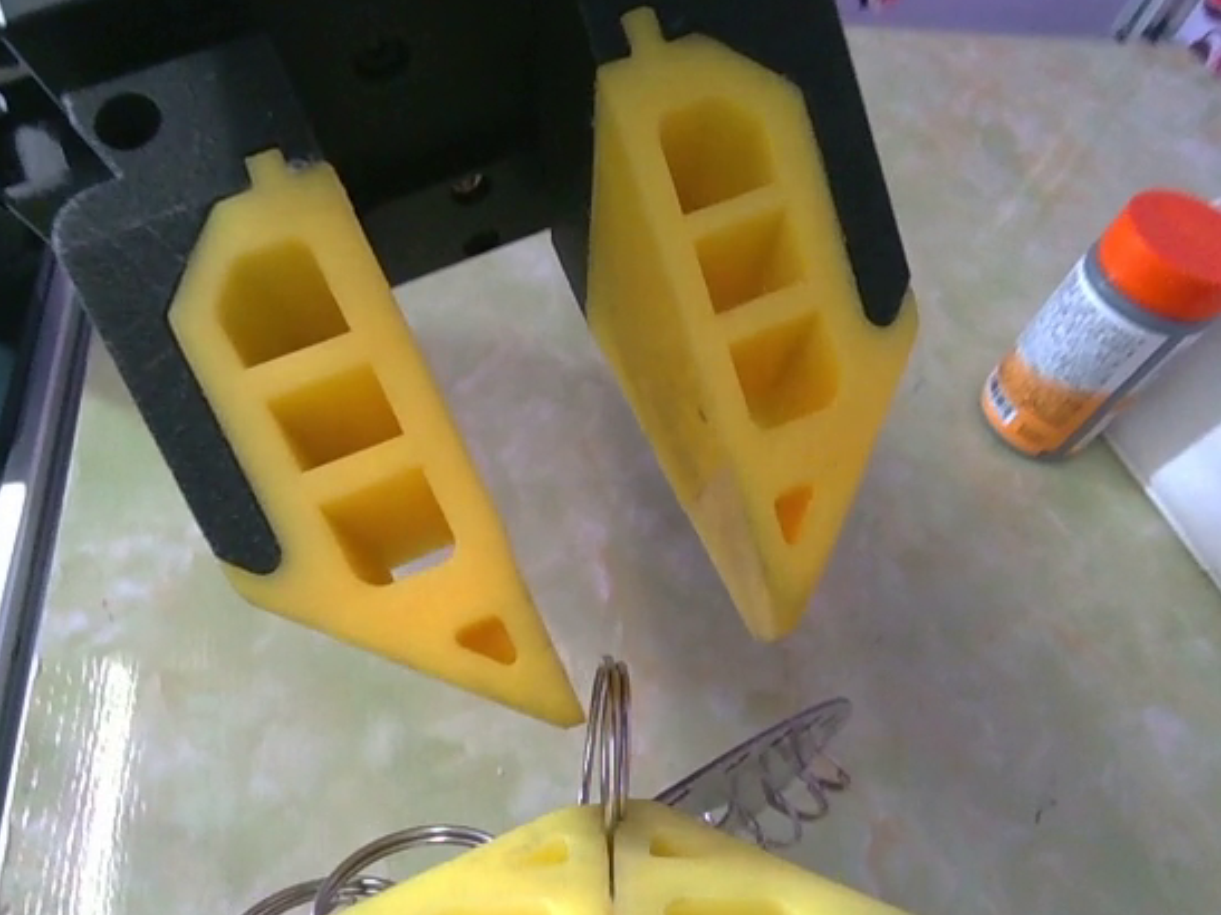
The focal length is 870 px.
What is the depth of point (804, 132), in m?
0.090
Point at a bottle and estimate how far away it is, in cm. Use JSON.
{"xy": [1175, 259], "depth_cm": 30.2}
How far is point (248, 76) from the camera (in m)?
0.085
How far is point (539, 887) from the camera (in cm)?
7.3
